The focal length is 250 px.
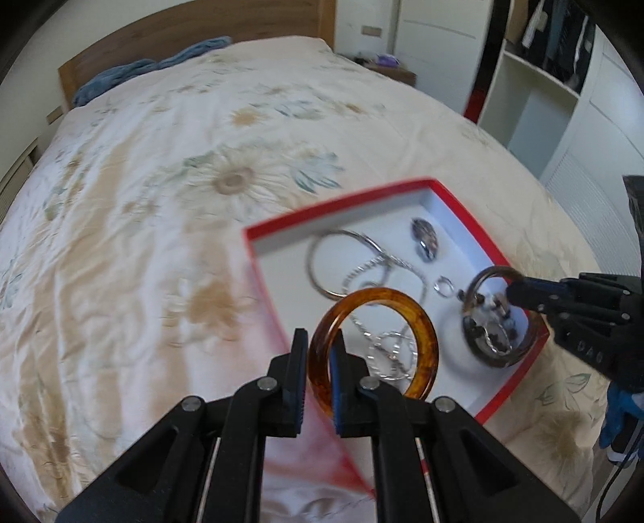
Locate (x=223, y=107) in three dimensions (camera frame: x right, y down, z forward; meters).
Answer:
(-0.202, -0.348, 0.412)

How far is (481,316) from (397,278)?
9.2cm

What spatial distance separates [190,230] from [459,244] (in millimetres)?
280

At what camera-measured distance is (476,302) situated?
0.20 meters

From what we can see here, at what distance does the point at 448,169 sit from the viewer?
296 mm

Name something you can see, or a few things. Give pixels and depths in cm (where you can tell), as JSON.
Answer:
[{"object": "silver bangle", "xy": [322, 262]}, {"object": "red box", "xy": [342, 203], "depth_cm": 20.9}, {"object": "amber bangle", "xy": [418, 317]}]

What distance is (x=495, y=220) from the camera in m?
0.25

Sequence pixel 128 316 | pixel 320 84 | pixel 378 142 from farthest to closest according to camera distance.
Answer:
pixel 320 84 > pixel 378 142 > pixel 128 316

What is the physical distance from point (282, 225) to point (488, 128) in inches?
64.12

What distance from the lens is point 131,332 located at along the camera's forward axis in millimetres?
174

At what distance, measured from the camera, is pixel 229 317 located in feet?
0.62

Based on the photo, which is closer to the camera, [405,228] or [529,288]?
[529,288]

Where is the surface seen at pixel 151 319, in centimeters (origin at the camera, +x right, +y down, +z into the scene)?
(-14.9, 4.3, 18.0)

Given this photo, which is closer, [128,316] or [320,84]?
[128,316]

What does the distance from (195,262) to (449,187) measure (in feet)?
1.01

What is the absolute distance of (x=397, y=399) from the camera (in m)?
0.07

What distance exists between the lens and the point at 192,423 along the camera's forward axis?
57 millimetres

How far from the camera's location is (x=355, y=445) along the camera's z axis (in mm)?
139
